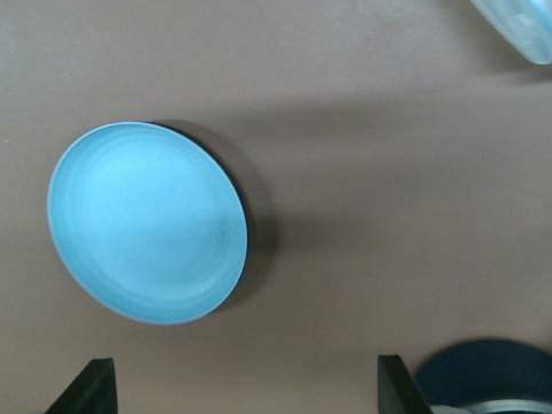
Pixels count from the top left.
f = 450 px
Which way, up or down in the wrist camera picture, should the jaws move so they point straight at the light blue plate near (145, 212)?
up
To get my fingers lined up with the light blue plate near (145, 212), which way and how far do I move sideways? Measure in centimeters.
left: 11
How much farther forward along the approach axis is the light blue plate near (145, 212) than the fingertips? Measure in centimeters.
27
